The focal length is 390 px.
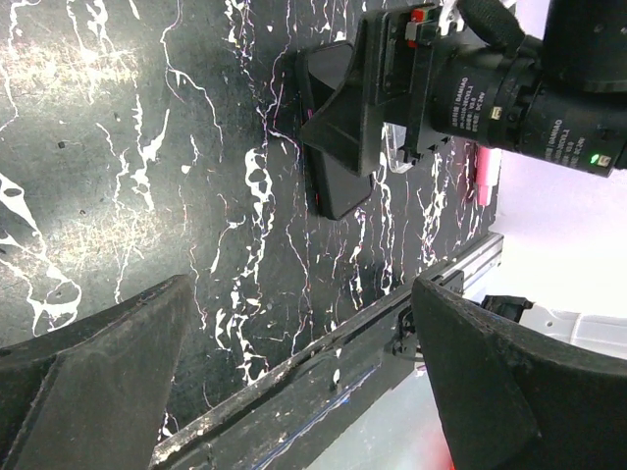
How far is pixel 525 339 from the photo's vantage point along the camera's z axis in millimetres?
86

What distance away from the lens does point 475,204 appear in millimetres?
653

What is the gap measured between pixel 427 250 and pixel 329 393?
24.2 cm

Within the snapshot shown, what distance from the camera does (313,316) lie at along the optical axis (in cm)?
38.6

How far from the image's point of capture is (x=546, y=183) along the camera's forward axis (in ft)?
2.245

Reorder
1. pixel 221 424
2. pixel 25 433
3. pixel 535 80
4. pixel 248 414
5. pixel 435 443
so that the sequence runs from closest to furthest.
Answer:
pixel 25 433 → pixel 535 80 → pixel 221 424 → pixel 248 414 → pixel 435 443

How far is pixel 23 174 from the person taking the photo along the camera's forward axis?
0.626ft

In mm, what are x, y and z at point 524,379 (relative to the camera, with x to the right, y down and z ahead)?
(41, 28, 74)

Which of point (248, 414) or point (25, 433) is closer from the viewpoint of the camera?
point (25, 433)

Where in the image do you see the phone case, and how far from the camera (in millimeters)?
[338, 191], 361 millimeters

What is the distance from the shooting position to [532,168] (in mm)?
688

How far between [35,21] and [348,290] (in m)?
0.339

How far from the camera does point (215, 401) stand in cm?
31.1

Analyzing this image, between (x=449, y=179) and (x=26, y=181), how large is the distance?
0.508 m

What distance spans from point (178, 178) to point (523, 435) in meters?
0.234

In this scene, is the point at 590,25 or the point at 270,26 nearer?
the point at 590,25

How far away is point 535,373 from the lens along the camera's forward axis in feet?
0.234

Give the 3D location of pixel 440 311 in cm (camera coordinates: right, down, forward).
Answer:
(3.9, 2.4, 12.0)
